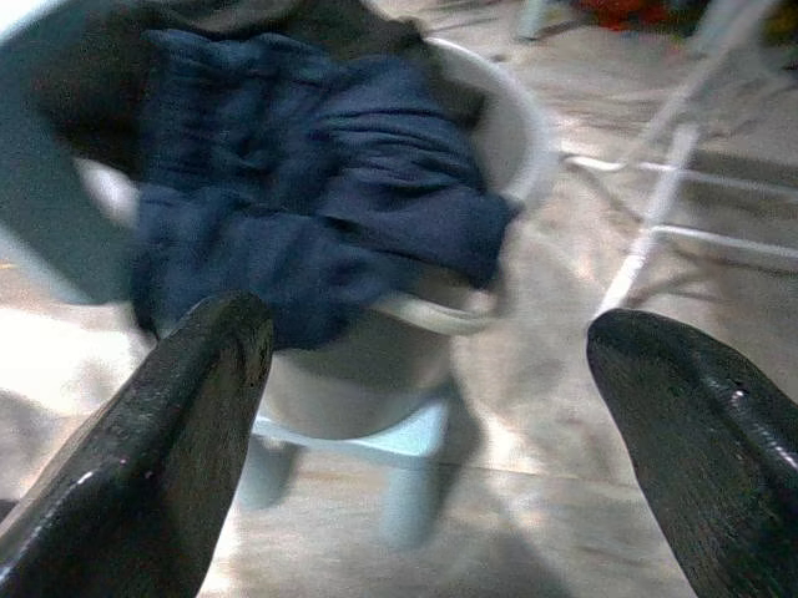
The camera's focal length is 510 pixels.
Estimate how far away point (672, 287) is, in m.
1.063
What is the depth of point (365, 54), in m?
0.334
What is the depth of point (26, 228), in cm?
30.3
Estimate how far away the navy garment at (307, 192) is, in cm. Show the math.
True size ≈ 19.8 cm
Edges: (144, 183), (508, 205)
Size in the image = √((508 − 144)² + (205 − 183)²) = 365 px
Distance from the camera = focal length × true size / size in the image = 510 × 19.8 / 365 = 27.7 cm
